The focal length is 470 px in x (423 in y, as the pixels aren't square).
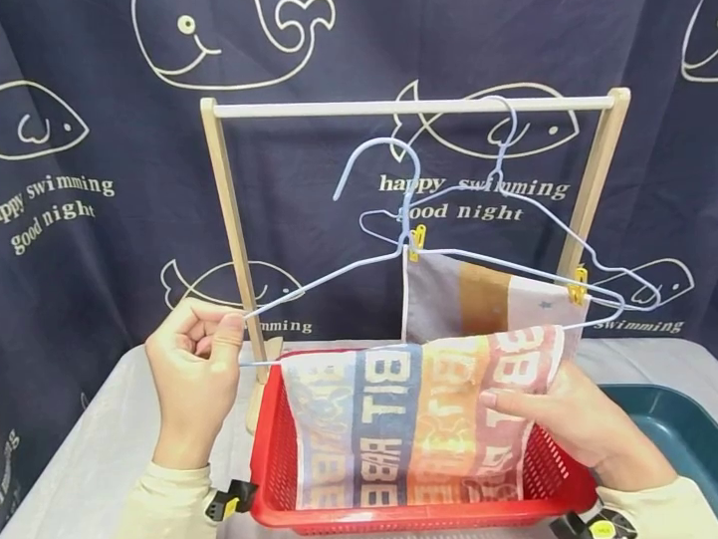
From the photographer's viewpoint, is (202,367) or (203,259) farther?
(203,259)

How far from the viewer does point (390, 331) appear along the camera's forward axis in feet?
2.72

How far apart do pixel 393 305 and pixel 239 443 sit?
1.108 feet

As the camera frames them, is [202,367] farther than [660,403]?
No

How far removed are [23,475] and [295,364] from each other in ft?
1.54

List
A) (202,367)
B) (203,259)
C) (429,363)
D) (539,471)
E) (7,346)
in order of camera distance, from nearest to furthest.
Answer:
(202,367)
(429,363)
(539,471)
(7,346)
(203,259)

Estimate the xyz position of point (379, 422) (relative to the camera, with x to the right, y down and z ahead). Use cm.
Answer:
(2.0, 16.5, 44.7)

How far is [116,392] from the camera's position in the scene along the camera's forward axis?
28.13 inches

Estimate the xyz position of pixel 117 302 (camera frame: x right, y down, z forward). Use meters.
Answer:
(-0.411, 0.063, 0.791)

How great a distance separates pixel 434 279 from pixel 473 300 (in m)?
0.07

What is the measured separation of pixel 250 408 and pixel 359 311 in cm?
24.7

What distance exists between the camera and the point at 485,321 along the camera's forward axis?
25.21 inches

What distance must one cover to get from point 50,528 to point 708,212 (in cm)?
96.2

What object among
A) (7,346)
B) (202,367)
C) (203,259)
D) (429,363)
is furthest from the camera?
(203,259)

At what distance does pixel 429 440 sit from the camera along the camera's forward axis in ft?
1.49

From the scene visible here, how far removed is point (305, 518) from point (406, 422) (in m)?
0.14

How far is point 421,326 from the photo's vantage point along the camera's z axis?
70.6 centimetres

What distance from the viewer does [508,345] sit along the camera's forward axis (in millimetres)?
417

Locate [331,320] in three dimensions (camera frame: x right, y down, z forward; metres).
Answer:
(-0.047, 0.099, 0.806)

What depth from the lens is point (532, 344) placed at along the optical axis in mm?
419

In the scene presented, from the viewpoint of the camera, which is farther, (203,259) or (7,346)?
(203,259)

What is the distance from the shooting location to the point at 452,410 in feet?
1.46

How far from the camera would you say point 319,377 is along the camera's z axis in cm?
41.9
